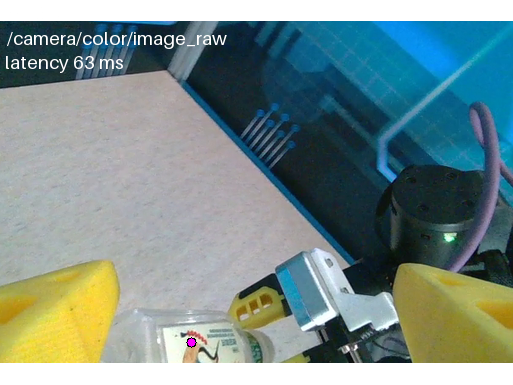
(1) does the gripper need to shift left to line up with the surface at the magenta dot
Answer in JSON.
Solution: {"estimate": true}
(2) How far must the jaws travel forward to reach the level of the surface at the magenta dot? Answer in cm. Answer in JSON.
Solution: {"estimate_cm": 5.7}
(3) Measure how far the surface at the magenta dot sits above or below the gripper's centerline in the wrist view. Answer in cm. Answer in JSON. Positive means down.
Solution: {"down_cm": 11.5}
